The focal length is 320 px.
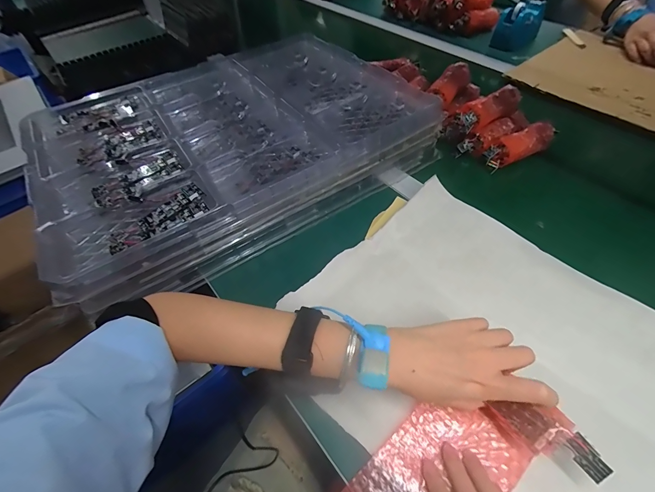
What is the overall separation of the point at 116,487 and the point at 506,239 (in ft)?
1.477

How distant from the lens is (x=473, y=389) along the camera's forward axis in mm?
254

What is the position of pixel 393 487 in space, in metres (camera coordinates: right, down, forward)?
(0.056, 0.204, 0.274)

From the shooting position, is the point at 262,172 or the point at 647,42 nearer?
the point at 262,172

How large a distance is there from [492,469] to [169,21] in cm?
105.4

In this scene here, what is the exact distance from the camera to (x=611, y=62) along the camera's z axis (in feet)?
2.296

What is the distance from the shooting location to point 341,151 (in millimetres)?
425

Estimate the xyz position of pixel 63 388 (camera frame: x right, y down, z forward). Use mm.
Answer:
(-173, 93, 212)

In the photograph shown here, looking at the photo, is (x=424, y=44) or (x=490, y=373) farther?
(x=424, y=44)

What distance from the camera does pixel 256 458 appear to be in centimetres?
50.5

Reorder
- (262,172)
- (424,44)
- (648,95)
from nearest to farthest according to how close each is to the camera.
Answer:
(262,172) → (648,95) → (424,44)

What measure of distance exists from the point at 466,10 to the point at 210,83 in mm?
653

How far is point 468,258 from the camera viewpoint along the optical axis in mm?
409

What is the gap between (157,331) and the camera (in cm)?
26.4

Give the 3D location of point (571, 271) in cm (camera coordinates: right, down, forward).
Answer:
(29.1, 3.0, 38.3)

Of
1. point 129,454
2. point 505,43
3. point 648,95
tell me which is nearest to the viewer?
point 129,454

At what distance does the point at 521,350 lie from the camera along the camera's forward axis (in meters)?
0.273

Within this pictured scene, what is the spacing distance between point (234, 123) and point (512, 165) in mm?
462

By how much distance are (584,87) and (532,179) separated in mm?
295

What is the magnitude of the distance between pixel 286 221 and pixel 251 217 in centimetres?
5.4

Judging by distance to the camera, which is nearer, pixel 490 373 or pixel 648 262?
pixel 490 373

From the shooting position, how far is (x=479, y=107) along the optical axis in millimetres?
505

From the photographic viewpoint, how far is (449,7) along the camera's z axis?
31.61 inches
